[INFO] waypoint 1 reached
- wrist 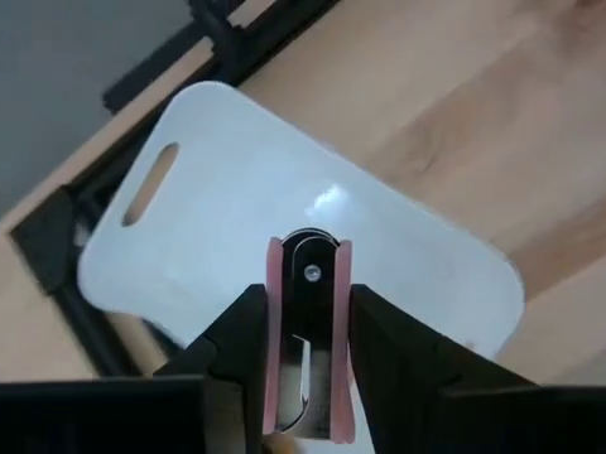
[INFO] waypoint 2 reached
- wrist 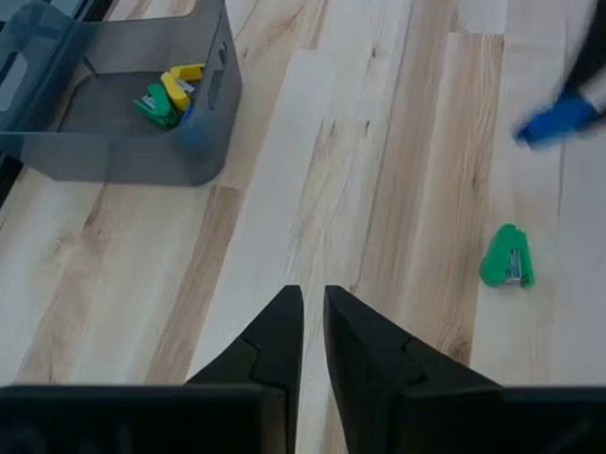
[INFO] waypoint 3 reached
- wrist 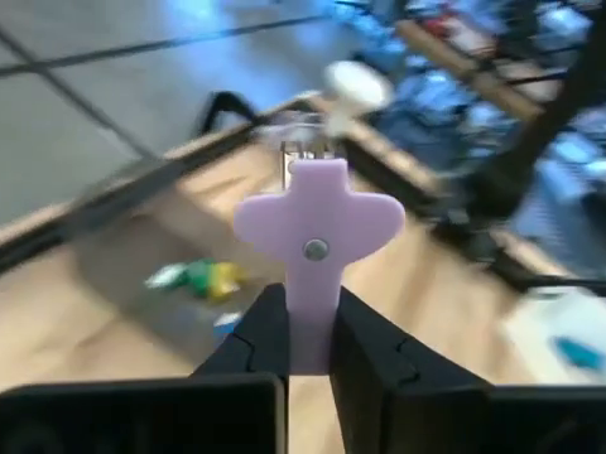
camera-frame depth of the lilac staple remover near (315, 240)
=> 3in
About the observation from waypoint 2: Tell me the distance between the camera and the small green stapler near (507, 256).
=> 10in
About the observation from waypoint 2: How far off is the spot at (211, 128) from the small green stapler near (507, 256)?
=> 9in
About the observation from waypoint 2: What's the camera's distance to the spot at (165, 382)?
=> 11in
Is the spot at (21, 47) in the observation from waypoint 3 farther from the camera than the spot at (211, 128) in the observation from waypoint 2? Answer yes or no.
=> yes
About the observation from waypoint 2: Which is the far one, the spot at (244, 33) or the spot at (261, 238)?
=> the spot at (244, 33)
